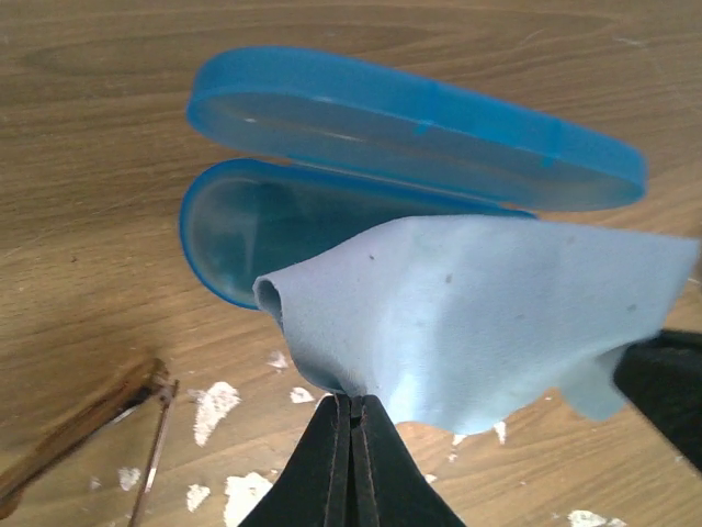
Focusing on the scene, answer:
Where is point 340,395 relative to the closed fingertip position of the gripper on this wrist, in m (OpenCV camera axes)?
(-0.003, -0.007, -0.004)

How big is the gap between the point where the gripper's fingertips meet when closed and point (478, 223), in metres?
0.059

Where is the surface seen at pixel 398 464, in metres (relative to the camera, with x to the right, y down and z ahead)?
(0.007, 0.029, 0.063)

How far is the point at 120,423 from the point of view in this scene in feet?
0.534

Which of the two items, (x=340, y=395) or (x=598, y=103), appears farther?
(x=598, y=103)

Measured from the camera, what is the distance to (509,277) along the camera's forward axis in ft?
0.370

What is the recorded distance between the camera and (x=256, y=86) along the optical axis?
103 mm

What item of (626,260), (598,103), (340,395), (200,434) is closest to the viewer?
(340,395)

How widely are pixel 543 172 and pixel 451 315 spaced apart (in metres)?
0.061

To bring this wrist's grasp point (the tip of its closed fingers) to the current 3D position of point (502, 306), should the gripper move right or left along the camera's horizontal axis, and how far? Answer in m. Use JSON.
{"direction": "right", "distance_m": 0.040}

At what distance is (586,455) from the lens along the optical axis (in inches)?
9.48

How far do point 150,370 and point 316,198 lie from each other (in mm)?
94

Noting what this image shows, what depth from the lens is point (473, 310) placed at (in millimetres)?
115

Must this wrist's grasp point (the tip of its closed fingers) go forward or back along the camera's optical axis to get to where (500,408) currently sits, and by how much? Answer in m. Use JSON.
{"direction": "forward", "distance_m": 0.030}

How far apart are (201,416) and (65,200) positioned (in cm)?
9.6

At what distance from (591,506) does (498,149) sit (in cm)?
23.1

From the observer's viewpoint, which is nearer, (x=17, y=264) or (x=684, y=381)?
(x=684, y=381)

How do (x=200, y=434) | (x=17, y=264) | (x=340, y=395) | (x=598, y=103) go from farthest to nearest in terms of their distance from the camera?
1. (x=598, y=103)
2. (x=200, y=434)
3. (x=17, y=264)
4. (x=340, y=395)

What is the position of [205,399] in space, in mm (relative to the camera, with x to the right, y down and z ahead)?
(-58, 53, 172)

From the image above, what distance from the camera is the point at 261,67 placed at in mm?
103

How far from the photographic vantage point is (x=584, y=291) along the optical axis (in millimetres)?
113

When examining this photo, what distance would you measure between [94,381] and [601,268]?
0.173 meters

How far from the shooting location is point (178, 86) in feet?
0.528

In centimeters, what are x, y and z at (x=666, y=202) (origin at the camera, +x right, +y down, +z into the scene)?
(18.4, -3.8, 24.7)

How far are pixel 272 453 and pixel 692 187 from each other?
278 mm

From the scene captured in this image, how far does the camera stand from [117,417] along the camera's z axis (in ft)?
0.533

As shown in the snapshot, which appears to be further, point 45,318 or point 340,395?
point 45,318
